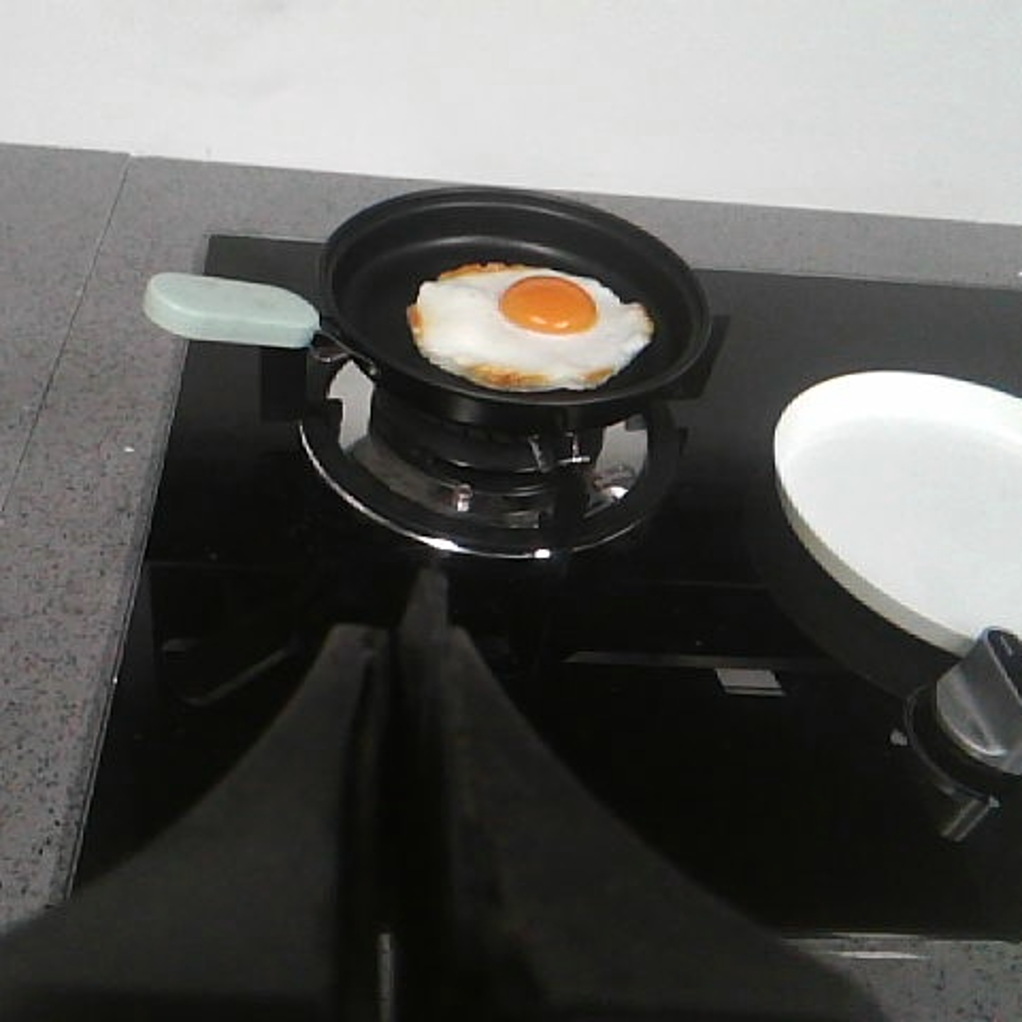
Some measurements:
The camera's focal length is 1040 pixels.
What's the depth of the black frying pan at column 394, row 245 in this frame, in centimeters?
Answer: around 47.9 centimeters
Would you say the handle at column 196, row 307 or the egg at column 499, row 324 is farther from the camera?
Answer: the egg
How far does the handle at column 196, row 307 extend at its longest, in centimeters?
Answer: around 6.4 centimeters
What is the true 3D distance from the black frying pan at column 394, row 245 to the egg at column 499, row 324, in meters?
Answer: around 0.076 meters
